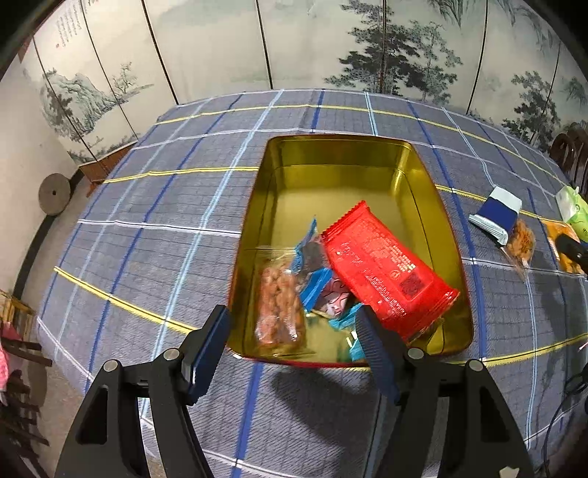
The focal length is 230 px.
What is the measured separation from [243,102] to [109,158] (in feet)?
5.017

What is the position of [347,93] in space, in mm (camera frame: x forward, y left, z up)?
(429, -128, 368)

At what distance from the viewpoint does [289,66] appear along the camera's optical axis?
746 millimetres

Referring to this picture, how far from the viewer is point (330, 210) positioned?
0.241 m

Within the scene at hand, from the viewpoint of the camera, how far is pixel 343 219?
181mm

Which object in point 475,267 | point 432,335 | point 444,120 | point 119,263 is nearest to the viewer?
point 432,335

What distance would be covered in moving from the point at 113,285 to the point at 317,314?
9.81 inches

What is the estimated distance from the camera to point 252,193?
0.195 metres

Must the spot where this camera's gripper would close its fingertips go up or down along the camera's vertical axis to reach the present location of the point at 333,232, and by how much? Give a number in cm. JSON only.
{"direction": "up", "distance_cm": 4.8}

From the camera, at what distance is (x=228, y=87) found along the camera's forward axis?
2.763 ft

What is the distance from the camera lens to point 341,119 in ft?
1.155

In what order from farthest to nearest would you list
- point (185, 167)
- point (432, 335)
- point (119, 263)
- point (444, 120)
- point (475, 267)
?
point (444, 120), point (185, 167), point (119, 263), point (475, 267), point (432, 335)

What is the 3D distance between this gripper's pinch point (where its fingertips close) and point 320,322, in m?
0.060

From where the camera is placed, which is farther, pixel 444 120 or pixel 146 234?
pixel 444 120

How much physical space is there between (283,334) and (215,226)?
0.147 m

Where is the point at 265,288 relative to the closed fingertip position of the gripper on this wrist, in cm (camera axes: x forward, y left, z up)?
(5.1, 2.3, 0.4)

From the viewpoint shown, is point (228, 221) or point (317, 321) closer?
point (317, 321)

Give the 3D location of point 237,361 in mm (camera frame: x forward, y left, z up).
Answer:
(169, 46, -93)

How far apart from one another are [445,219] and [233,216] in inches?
8.65

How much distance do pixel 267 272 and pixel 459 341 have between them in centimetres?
16.6

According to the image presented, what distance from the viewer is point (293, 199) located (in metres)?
0.255

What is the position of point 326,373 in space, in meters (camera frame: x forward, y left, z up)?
(0.158, -0.026, -0.098)

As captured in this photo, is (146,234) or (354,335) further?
(146,234)

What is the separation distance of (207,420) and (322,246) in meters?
0.176

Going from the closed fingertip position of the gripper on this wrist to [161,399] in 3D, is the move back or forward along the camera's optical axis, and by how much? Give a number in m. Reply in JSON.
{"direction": "back", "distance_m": 0.081}

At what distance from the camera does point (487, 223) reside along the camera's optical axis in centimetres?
19.3

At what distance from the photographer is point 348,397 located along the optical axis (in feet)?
0.479
